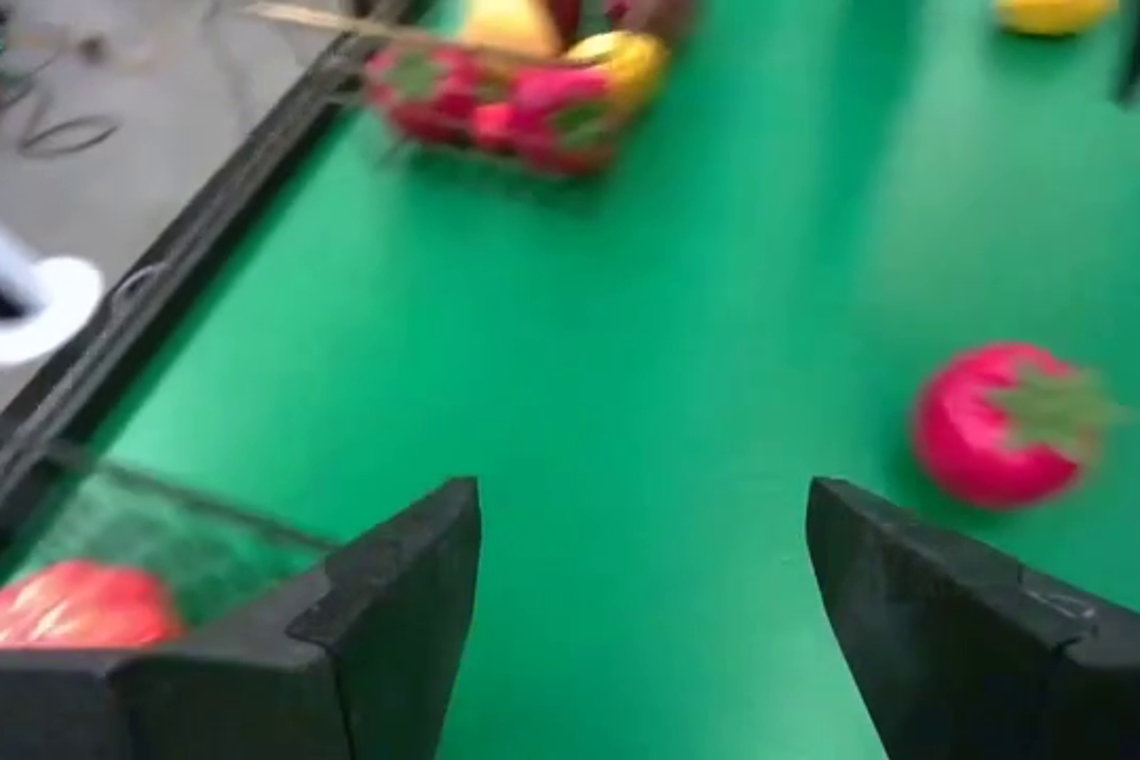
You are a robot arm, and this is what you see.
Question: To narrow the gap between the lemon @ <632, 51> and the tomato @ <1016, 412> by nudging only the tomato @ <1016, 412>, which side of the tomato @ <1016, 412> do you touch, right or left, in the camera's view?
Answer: right

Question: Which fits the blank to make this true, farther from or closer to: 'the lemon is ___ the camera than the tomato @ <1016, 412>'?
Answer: farther from

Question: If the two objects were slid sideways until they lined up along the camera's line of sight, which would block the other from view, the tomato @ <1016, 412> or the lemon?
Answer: the tomato

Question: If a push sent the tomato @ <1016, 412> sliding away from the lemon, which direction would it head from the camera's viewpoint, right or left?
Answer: right

